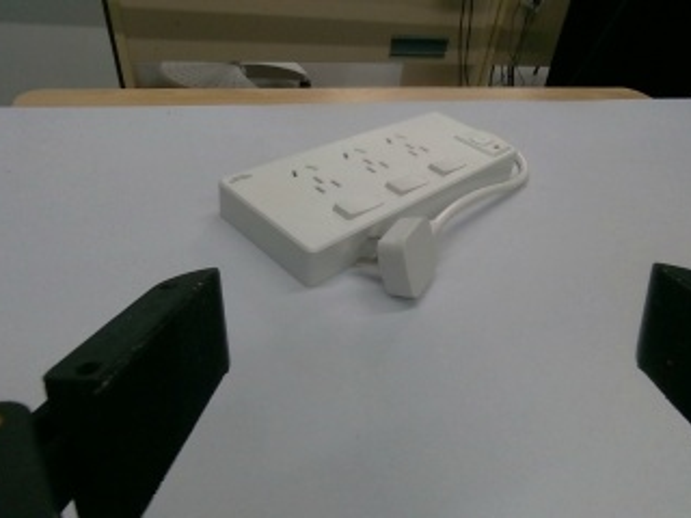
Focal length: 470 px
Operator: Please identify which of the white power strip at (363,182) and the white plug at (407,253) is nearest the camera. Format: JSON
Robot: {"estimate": "white plug"}
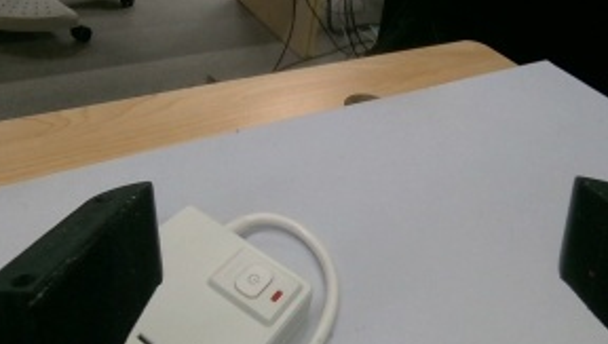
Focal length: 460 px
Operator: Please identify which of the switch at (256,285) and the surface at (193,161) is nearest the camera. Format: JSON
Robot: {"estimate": "switch at (256,285)"}
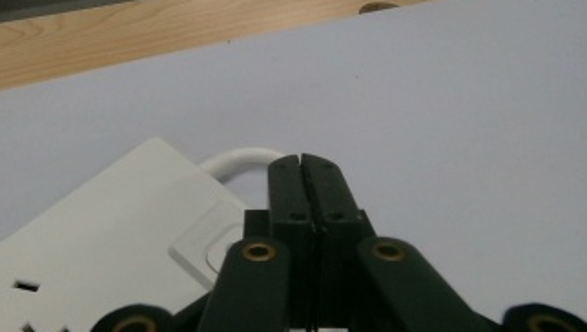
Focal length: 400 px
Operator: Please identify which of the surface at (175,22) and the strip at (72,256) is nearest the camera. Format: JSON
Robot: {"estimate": "strip at (72,256)"}
